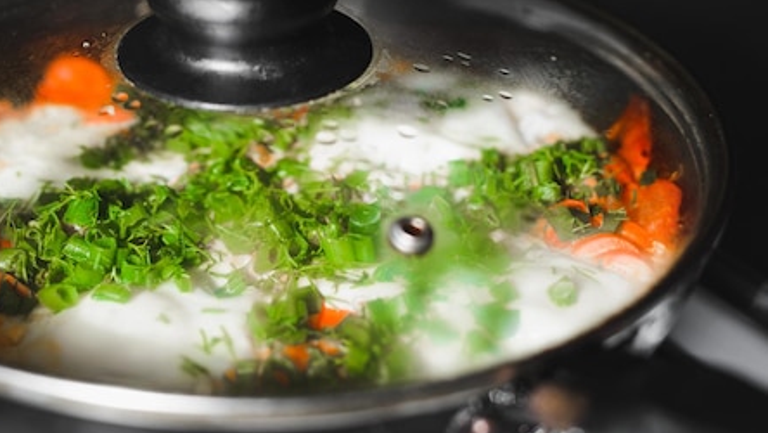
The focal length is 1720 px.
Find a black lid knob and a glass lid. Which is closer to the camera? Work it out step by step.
Black lid knob: at (244, 21), depth ≈ 44.1 cm
Glass lid: at (258, 172), depth ≈ 49.6 cm
Compare the depths: 44.1 < 49.6
Closer: black lid knob
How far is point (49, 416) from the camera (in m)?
0.405
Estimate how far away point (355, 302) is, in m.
0.453
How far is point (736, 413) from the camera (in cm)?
40.1
